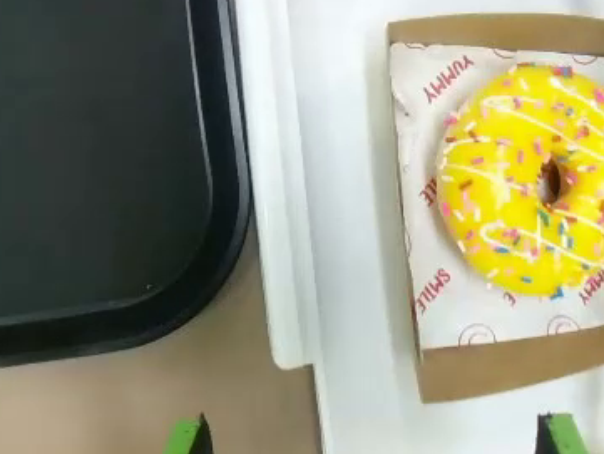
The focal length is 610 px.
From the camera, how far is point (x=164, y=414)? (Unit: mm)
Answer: 242mm
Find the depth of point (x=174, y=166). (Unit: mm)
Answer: 231mm
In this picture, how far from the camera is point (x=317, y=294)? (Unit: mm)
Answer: 224mm
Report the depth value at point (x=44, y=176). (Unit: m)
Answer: 0.222m
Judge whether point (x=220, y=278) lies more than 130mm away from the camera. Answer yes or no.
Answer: yes
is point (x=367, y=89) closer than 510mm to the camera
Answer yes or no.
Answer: yes
